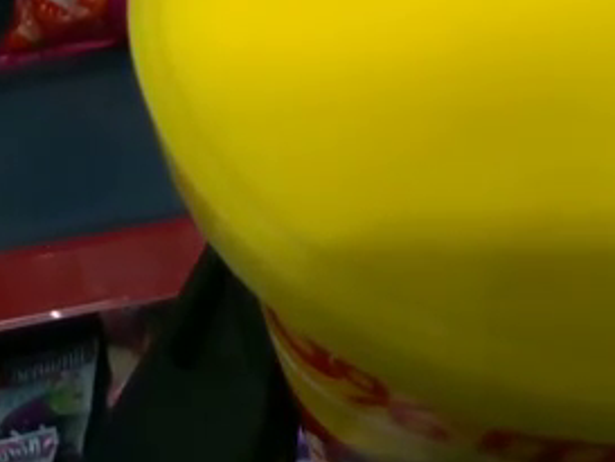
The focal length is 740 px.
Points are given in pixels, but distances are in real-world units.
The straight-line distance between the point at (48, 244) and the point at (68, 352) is 50.3 cm.
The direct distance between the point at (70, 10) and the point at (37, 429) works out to 46.3 cm.
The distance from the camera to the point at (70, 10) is 48.1 cm.
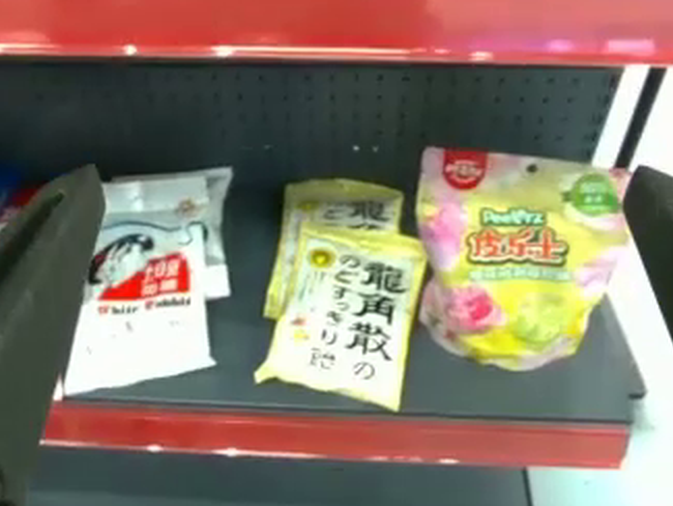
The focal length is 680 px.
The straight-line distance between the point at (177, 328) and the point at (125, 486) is 45.4 cm.
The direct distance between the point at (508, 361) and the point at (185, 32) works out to 47.0 cm.
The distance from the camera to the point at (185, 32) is 30.8 cm.
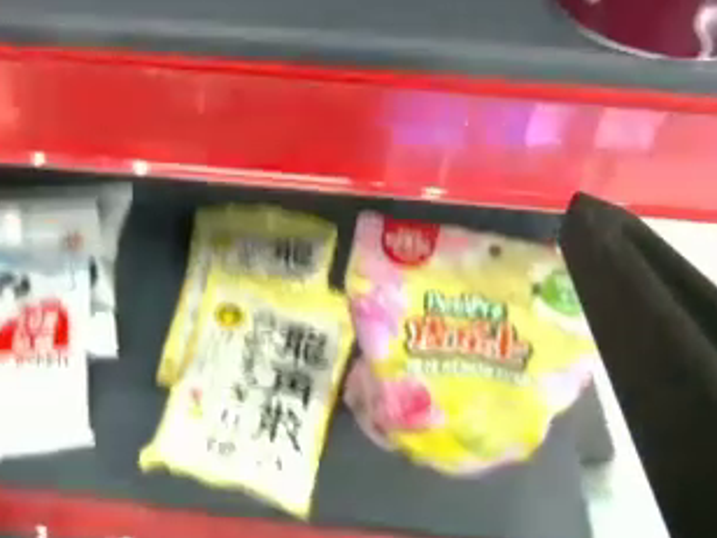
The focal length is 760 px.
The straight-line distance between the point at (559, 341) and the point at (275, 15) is 34.2 cm.
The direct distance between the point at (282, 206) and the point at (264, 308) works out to 12.6 cm.
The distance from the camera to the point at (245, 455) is 58.5 cm.
